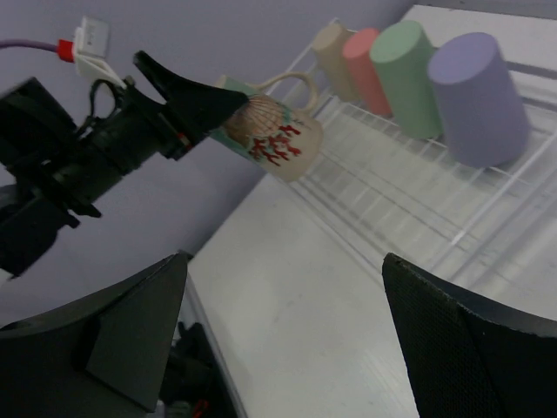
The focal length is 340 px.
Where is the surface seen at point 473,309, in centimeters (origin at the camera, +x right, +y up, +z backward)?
(4.6, -2.3, -8.4)

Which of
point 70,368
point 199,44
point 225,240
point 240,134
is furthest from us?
point 225,240

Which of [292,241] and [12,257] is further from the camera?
[292,241]

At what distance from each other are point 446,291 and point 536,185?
0.38 metres

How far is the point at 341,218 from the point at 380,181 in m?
0.08

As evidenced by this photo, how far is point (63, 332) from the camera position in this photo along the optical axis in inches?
2.71

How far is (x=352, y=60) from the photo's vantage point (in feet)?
1.50

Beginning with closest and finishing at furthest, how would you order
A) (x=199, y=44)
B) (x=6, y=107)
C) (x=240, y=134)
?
1. (x=6, y=107)
2. (x=240, y=134)
3. (x=199, y=44)

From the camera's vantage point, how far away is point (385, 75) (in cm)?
39.2

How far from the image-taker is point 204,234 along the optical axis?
29.97 inches

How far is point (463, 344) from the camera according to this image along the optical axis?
0.265 ft

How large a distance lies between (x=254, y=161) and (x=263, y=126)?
0.177 feet

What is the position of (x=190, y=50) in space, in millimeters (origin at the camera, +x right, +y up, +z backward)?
(-154, 264, -549)

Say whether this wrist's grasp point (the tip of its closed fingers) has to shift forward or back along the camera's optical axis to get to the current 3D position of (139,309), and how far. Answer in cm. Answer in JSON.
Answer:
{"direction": "back", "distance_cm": 4.7}

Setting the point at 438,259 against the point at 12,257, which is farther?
the point at 438,259

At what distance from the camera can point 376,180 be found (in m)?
0.52

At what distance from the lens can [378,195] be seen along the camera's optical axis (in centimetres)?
51.1

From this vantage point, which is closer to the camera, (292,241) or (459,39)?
(459,39)

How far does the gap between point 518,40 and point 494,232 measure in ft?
0.98

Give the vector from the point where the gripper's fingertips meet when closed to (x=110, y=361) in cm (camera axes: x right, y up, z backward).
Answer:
(-4.3, -1.9, 6.4)

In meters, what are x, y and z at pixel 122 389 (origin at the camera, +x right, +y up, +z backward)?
(-0.044, -0.047, -0.092)

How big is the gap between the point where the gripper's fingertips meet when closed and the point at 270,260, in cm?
44.0

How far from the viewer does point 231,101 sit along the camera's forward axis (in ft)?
1.19

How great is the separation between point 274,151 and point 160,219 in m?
0.37

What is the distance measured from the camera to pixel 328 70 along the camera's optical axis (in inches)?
21.22

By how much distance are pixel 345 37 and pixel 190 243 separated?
0.51 metres

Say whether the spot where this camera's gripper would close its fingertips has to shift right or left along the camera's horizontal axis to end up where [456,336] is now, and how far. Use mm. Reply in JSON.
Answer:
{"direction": "right", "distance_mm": 44}
